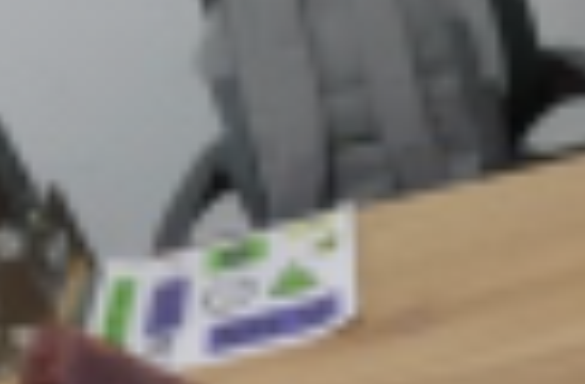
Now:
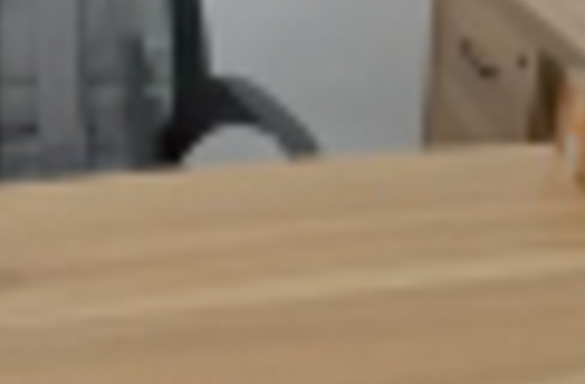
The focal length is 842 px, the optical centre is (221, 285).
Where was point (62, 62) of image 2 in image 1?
[389, 56]
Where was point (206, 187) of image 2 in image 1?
out of view
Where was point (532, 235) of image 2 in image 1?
out of view
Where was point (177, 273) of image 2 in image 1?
out of view
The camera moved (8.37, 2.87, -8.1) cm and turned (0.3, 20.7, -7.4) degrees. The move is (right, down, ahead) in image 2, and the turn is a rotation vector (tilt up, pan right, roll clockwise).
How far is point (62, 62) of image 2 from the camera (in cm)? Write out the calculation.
Same point in image 1: (389, 56)
Lens distortion: too large to triangulate
Depth by eye ≈ 101.5 cm
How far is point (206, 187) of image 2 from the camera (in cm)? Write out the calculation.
Same point in image 1: out of view, so can't triangulate
Depth by eye ≈ 67.6 cm
